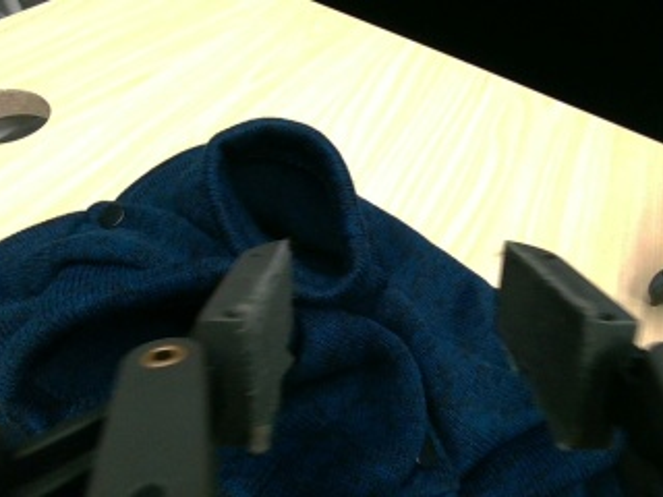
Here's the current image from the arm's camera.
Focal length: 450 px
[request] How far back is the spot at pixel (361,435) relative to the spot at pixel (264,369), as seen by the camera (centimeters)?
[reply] 7.6
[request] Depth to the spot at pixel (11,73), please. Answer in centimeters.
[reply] 28.6
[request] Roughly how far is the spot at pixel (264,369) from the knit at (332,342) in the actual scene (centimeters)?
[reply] 8.3
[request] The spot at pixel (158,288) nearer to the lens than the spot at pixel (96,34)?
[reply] yes
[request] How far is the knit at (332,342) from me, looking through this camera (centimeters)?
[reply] 16.0
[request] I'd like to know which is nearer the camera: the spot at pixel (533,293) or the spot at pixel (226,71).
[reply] spot at pixel (533,293)
